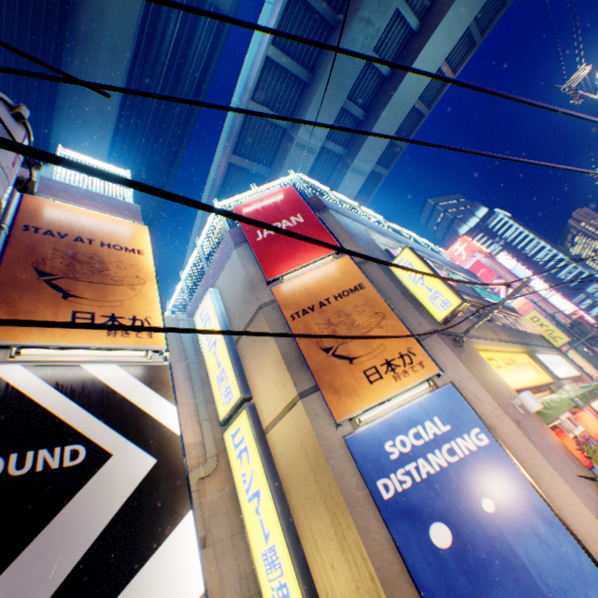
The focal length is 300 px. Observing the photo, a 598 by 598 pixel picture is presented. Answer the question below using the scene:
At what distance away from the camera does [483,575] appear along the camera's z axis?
15.6 ft

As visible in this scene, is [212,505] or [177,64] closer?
[212,505]

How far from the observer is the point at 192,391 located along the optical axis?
9766mm

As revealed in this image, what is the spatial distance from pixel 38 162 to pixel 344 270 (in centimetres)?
703

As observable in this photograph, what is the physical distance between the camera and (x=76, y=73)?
14961 mm

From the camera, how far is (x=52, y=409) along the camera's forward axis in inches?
163

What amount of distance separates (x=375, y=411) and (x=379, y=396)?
0.36m

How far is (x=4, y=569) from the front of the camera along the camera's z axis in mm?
2975

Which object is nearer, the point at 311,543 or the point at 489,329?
the point at 311,543

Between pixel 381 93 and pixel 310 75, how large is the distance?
594 centimetres

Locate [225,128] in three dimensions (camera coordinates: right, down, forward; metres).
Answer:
(-5.29, -12.31, 21.58)

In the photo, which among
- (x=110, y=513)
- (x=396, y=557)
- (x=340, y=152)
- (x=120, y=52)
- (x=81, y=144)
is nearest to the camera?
(x=110, y=513)

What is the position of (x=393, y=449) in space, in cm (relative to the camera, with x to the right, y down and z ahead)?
(190, 302, 598)

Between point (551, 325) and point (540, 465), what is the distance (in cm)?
1625

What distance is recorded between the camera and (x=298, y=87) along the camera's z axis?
778 inches

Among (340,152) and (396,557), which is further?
(340,152)

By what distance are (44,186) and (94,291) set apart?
4.13 m

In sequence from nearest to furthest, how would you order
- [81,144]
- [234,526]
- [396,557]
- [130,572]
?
[130,572] < [396,557] < [234,526] < [81,144]

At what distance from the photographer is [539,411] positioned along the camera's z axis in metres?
7.28

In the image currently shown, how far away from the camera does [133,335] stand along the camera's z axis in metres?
5.68

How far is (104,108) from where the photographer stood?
53.6 ft

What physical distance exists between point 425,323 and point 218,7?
66.2 ft

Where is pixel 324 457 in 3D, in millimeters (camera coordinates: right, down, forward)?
(542, 3342, 6309)
